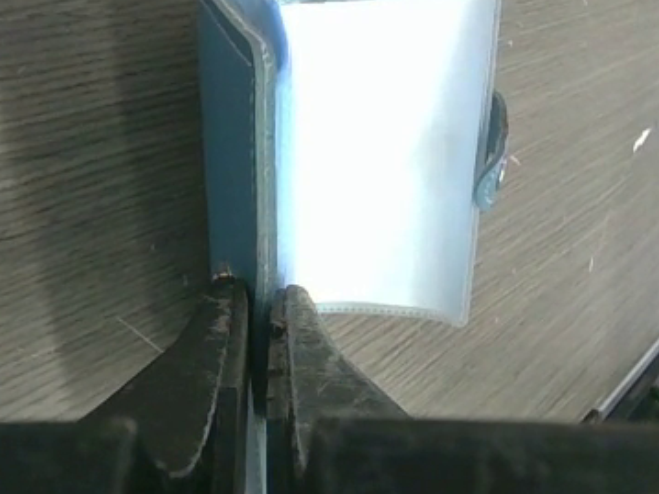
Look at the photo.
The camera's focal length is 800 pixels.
how far away is the point at (625, 305) from the camera in this shot
(1) 0.294 m
(2) 0.100 m
(3) 0.171 m
(4) 0.506 m
(4)
how far away is the point at (83, 19) from the camera in this shot
(1) 0.167 m
(2) 0.801 m
(3) 0.365 m
(4) 0.076 m
(1)
how far away is the point at (566, 0) from the camera in this shot
(1) 0.776 m
(2) 0.364 m
(2)
how far away is the point at (217, 408) from the camera in this shot
(1) 0.085 m
(2) 0.042 m
(1)
how far away is the point at (252, 63) from the camera in this shot
(1) 0.247 m
(2) 0.069 m
(3) 0.130 m
(3)
how far away is the point at (522, 191) from the camera in this shot
(1) 0.787 m
(2) 0.361 m
(2)
